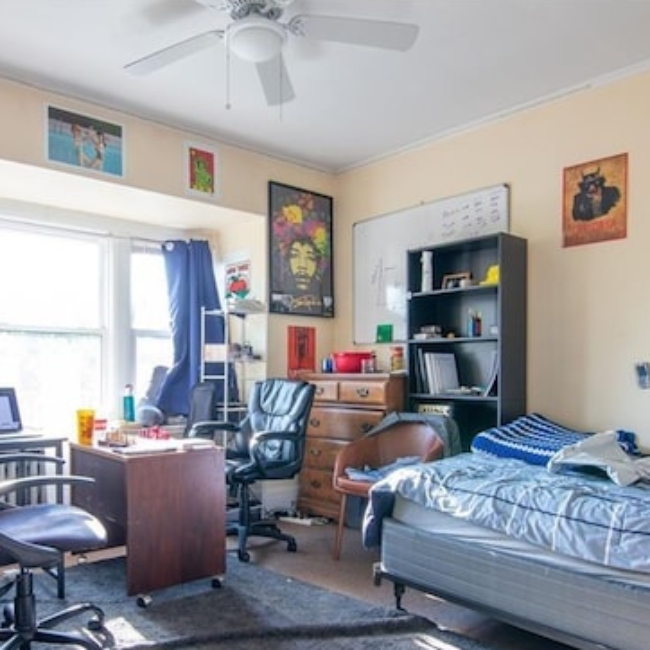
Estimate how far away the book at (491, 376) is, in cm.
350.4
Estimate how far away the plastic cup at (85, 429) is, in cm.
304.5
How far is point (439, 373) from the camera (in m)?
3.725
